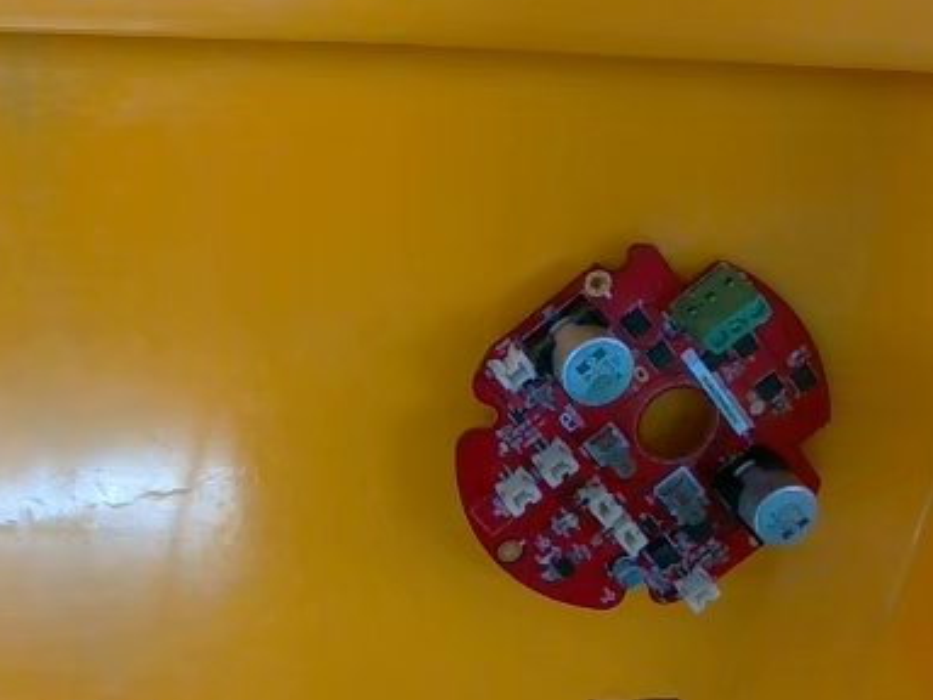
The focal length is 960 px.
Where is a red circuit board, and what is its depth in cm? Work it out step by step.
Position in the image: (771, 385)
Edges: (500, 566), (780, 299)
Size in pixels = sqrt((780 - 500)^2 + (566 - 299)^2) = 387 px
Physical size: about 9.1 cm
Distance = focal length * physical size / size in pixels = 960 * 9.1 / 387 = 22.6 cm
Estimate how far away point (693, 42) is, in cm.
13.1
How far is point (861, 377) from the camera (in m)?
0.229
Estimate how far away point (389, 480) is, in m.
0.239
